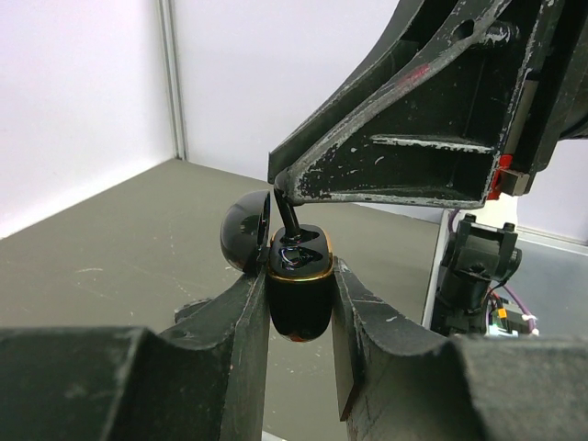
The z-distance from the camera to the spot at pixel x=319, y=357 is four hundred fifty-five millimetres.
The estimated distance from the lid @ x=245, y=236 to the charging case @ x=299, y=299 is twenty-seven millimetres.
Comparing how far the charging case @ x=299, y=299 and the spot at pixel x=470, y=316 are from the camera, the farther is the spot at pixel x=470, y=316.
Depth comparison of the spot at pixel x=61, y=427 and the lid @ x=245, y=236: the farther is the lid @ x=245, y=236.
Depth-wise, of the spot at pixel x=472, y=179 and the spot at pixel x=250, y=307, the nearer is the spot at pixel x=250, y=307.
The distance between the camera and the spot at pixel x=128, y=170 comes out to eight hundred seventy-nine millimetres.
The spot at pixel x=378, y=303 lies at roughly ninety-seven millimetres from the camera.
